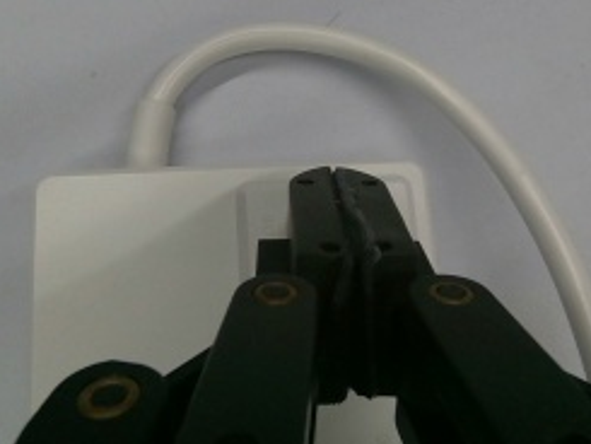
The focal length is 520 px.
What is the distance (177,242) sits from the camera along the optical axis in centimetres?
11.0

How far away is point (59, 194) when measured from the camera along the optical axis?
109mm

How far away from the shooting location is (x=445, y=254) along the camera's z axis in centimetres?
14.0

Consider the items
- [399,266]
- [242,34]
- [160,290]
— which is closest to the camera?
[399,266]

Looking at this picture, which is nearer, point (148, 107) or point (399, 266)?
point (399, 266)

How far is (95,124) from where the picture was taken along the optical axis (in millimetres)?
137

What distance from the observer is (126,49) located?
141mm

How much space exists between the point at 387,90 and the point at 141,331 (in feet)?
0.302

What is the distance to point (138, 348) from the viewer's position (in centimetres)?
10.6

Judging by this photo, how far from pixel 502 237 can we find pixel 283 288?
0.090 m

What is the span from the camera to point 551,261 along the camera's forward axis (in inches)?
4.59

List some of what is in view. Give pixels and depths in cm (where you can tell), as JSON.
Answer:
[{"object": "white cord", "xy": [459, 112]}, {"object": "white power strip", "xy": [136, 271], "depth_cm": 10.8}]

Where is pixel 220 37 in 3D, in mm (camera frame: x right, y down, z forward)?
(-20, -48, 135)

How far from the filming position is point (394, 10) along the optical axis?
0.497ft

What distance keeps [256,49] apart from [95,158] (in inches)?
2.02

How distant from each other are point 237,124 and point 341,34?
0.036 meters

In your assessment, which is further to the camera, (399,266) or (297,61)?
(297,61)

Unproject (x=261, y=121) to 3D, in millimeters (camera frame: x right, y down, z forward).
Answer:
(-9, -27, 142)
